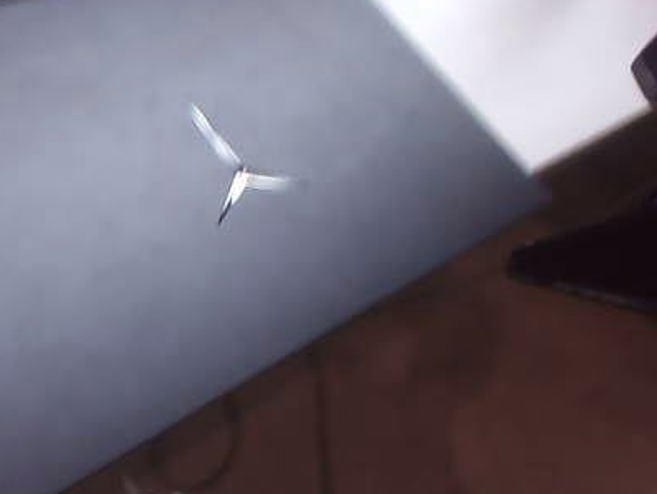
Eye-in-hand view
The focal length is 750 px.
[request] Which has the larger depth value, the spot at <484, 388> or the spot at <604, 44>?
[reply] spot at <484, 388>
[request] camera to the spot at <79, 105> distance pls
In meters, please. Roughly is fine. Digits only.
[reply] 0.38
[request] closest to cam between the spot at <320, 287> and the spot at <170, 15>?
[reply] spot at <320, 287>
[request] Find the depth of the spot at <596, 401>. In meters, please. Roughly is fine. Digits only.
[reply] 1.42
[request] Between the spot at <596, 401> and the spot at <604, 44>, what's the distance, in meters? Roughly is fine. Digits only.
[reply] 0.93
